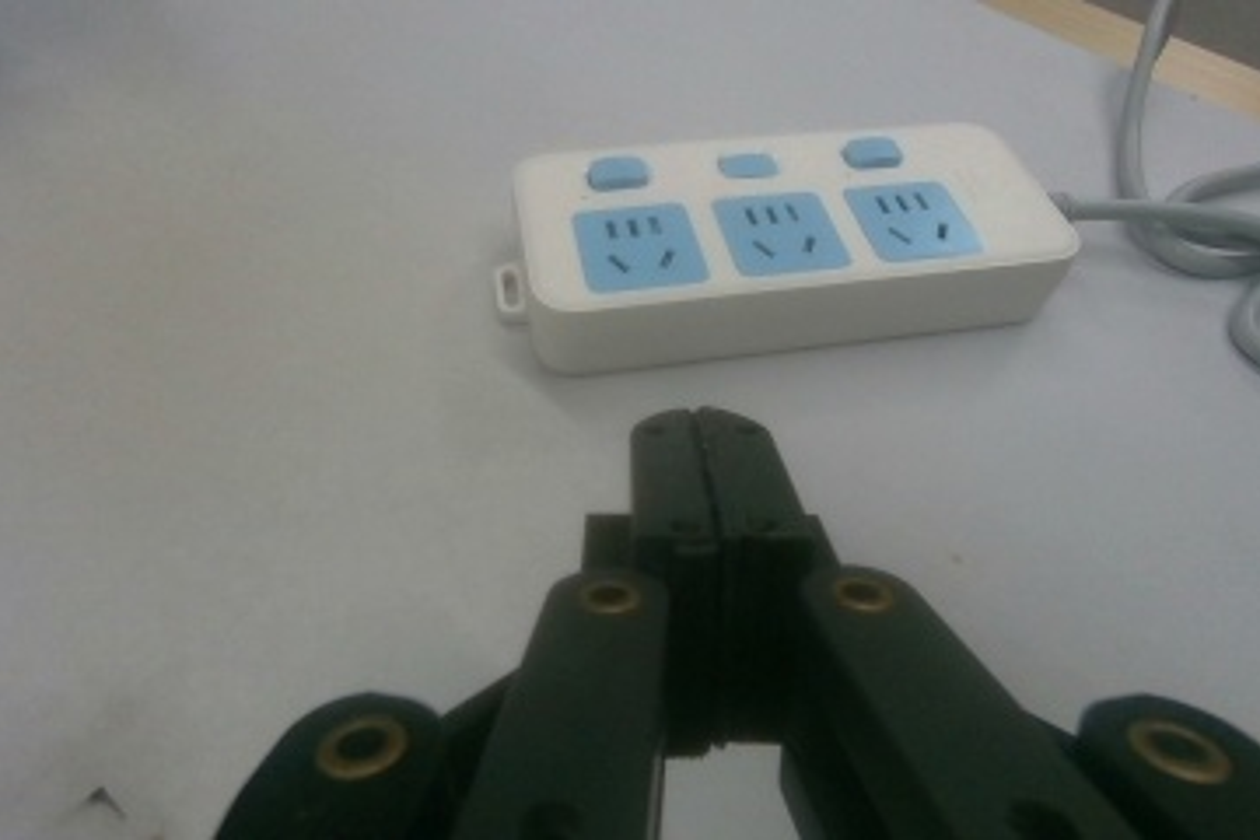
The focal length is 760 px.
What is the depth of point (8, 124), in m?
0.28
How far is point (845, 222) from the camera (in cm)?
22.8
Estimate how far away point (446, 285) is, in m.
0.25
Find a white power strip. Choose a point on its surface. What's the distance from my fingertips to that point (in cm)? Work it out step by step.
Where the fingertips would meet: at (685, 464), depth ≈ 11.2 cm
White power strip: at (764, 243), depth ≈ 22.0 cm
Forward = object depth − fingertip depth = 22.0 − 11.2 = 10.8 cm
Right of the fingertips ≈ 3.1 cm
Down from the fingertips ≈ -5.7 cm
Total distance = √(forward² + right² + down²) = √(10.8² + 3.1² + (-5.7)²) = 12.6 cm
